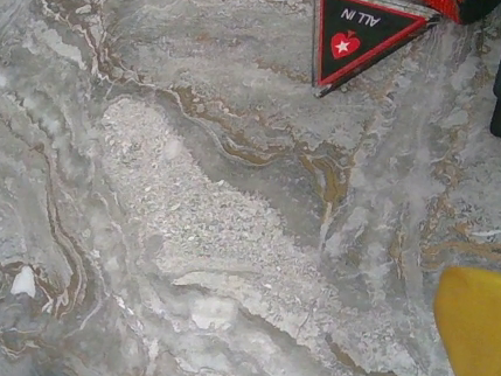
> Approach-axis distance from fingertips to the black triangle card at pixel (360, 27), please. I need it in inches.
I'd say 6 inches.
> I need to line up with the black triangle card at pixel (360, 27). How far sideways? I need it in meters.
Close to 0.08 meters right.
